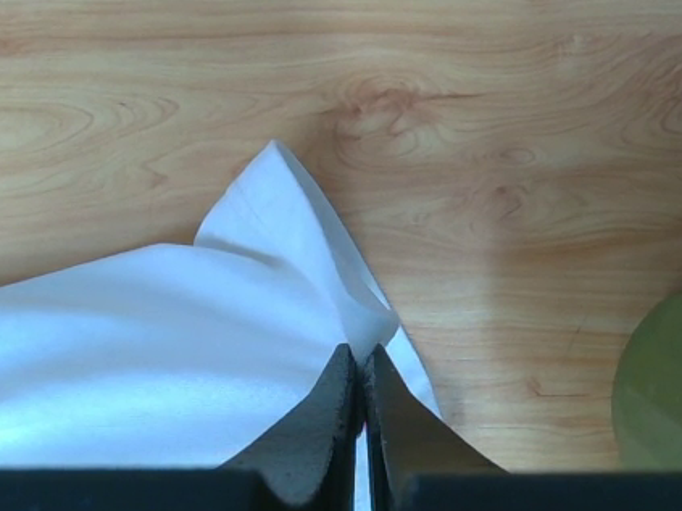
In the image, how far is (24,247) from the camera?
0.792 ft

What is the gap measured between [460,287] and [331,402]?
5.87 inches

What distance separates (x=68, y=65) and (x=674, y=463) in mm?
252

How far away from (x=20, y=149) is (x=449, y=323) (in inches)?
6.90

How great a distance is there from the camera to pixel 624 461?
23.9 cm

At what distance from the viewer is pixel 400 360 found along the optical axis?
9.57 inches

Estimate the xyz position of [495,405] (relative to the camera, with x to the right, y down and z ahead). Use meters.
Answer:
(0.063, 0.061, 0.248)

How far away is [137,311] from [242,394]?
0.050 metres

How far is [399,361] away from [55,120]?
15.8 cm

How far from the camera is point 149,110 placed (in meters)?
0.236

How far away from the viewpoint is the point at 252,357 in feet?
0.776

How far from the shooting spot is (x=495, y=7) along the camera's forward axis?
23.1cm

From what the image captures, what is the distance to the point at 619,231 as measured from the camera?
24.1 centimetres

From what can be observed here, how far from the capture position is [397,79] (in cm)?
23.4

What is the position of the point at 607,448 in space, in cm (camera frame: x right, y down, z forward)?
(11.0, 8.0, 25.0)

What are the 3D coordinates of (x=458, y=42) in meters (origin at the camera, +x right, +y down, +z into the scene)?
(0.044, -0.079, 0.233)

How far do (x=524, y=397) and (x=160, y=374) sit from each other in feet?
0.469

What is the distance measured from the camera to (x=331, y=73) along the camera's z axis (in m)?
0.234
